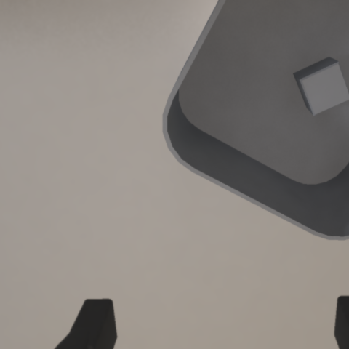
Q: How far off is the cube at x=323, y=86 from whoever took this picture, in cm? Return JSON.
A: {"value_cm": 20.5}
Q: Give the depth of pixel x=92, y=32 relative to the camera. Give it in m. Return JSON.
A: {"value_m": 0.229}
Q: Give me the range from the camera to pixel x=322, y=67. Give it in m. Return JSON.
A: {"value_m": 0.204}
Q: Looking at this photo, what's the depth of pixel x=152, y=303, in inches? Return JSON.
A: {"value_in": 11.6}
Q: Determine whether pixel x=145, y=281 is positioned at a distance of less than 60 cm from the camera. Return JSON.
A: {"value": true}
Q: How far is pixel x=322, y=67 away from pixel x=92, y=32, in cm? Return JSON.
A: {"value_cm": 12.2}
